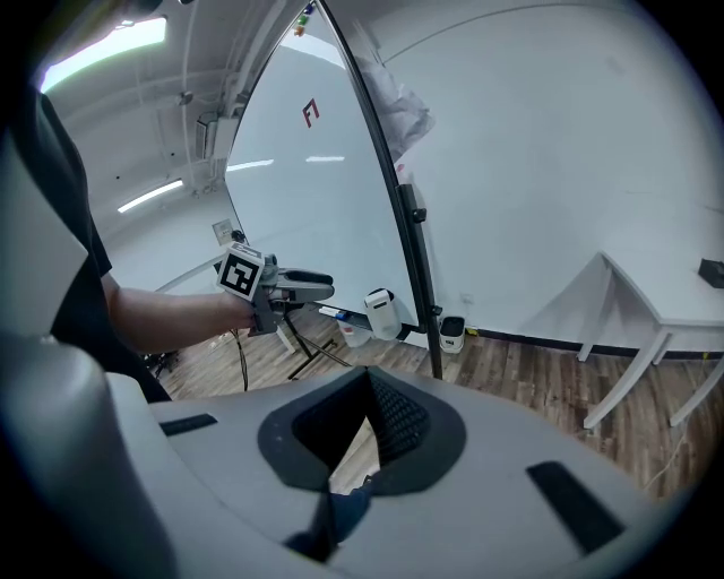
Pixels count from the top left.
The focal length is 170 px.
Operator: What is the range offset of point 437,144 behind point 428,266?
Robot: 48.7 centimetres
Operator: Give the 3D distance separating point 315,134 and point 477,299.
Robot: 137.3 centimetres
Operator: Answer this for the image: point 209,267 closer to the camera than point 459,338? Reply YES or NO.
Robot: NO
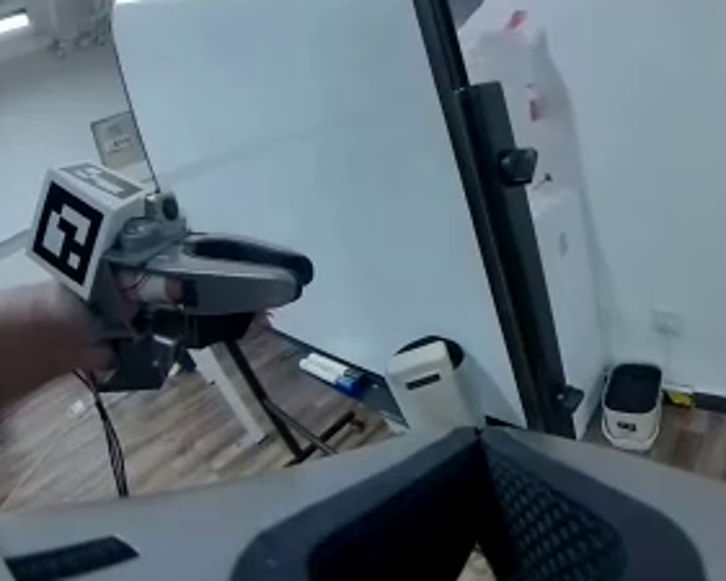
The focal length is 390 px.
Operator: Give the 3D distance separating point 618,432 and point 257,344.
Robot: 263.2 centimetres
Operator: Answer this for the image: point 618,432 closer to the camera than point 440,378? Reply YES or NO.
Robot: NO
